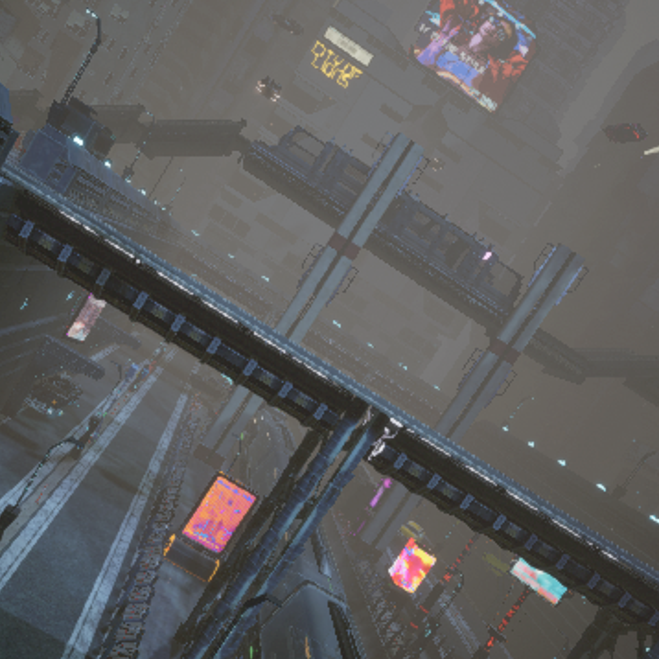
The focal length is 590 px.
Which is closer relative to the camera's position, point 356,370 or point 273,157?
point 273,157

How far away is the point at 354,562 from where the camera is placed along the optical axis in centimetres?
4204

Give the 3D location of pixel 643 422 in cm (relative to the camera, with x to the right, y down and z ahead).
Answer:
(3794, 1167, 7766)

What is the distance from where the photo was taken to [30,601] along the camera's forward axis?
737 inches

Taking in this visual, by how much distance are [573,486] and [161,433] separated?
1346 inches

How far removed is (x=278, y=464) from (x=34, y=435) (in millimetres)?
14951

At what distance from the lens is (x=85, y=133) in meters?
27.4

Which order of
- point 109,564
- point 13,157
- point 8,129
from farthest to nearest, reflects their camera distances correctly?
1. point 13,157
2. point 109,564
3. point 8,129

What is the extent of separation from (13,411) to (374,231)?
27.0 meters

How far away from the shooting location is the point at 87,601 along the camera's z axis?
20.6m

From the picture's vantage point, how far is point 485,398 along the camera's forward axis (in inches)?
1767

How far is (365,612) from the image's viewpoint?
36335 millimetres

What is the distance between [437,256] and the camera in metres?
44.5

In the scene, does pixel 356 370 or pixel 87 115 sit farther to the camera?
pixel 356 370

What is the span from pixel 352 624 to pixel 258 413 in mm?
20950

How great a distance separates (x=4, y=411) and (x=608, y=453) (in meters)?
70.4

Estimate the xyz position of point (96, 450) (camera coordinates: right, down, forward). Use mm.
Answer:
(-13732, 7105, 32839)

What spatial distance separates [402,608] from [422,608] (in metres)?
3.12

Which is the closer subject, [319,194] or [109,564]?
[109,564]

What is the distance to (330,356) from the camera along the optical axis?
7052 cm

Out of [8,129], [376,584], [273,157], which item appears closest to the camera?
[8,129]

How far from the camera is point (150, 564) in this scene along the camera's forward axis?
24380 mm

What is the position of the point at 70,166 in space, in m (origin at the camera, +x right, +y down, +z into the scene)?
(-9.97, -6.21, 21.67)
